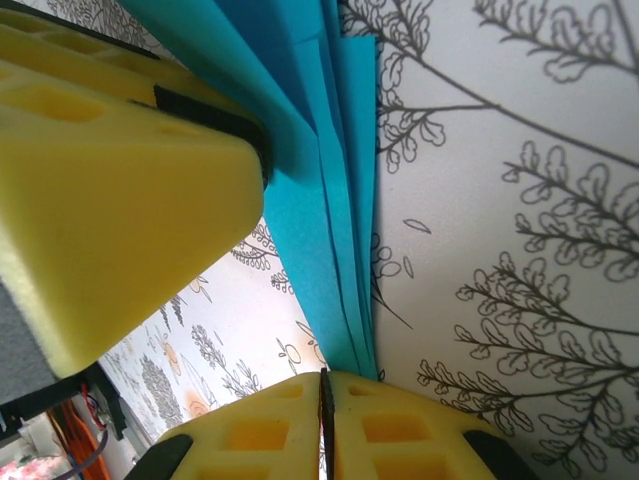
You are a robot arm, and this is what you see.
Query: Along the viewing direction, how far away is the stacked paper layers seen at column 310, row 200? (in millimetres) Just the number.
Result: 75
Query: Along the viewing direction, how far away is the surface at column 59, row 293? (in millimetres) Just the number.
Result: 48
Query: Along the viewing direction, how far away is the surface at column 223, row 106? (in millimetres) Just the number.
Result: 76
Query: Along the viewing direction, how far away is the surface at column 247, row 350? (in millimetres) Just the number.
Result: 124
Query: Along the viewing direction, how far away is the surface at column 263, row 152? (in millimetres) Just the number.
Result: 77
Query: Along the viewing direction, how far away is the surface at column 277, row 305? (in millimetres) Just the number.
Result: 102
